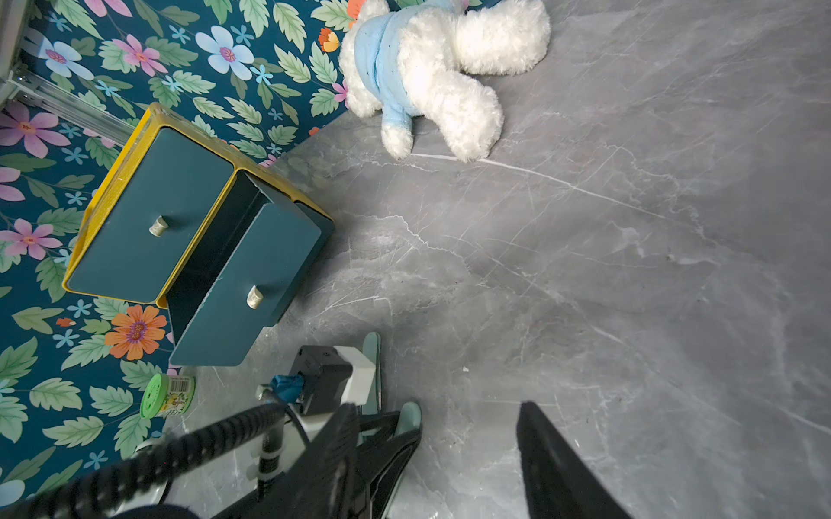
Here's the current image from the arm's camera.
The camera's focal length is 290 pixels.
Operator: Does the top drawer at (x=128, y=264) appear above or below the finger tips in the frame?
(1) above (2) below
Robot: (1)
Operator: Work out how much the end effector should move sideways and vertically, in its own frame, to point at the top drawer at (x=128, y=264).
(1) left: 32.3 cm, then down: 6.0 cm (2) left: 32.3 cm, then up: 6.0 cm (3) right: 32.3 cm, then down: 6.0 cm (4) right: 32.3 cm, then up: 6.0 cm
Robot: (1)
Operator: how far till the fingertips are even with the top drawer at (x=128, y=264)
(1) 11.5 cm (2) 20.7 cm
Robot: (2)
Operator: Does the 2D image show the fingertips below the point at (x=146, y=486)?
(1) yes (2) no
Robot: (2)
